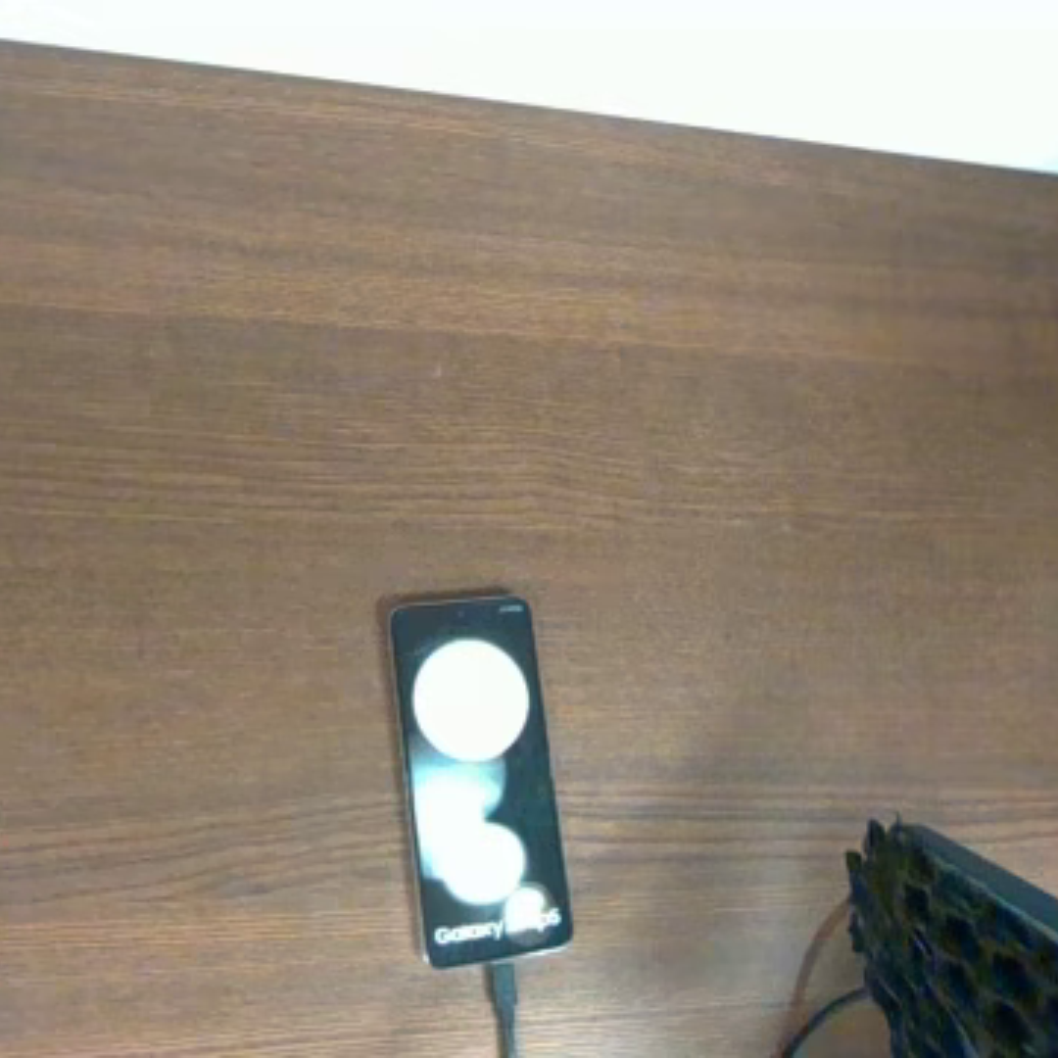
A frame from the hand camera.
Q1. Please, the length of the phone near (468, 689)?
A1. About 16.6 centimetres

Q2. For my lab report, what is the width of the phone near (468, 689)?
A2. About 7.1 centimetres

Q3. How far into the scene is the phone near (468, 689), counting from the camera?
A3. About 45.9 centimetres

